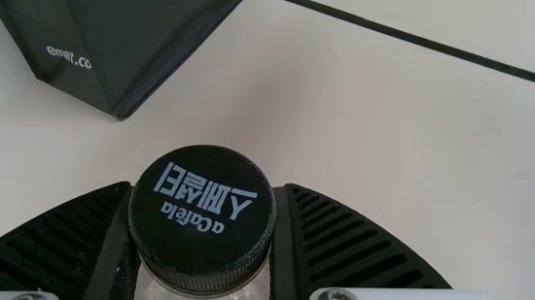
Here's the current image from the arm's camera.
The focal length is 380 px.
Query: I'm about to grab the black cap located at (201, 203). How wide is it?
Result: About 4 centimeters, judging by the image.
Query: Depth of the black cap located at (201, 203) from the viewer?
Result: It's about 10 centimeters away.
